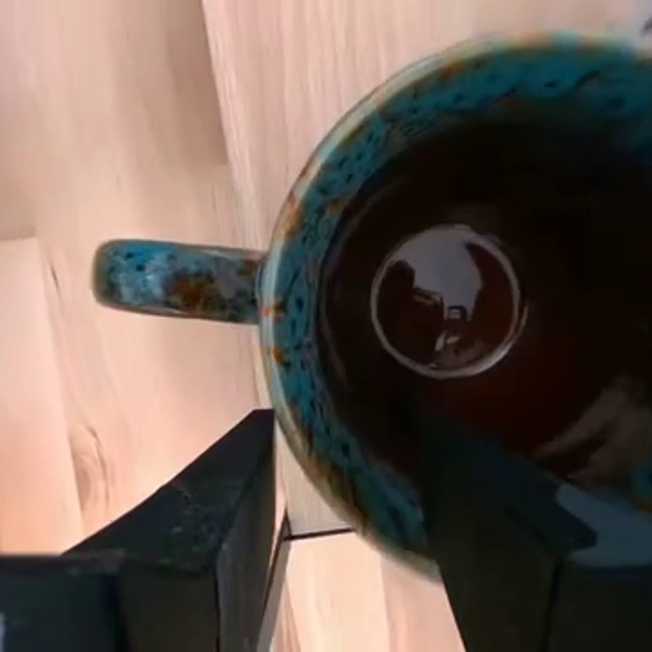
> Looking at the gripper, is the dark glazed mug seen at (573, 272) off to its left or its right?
Right
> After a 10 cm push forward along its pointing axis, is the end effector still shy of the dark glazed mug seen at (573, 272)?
Nope
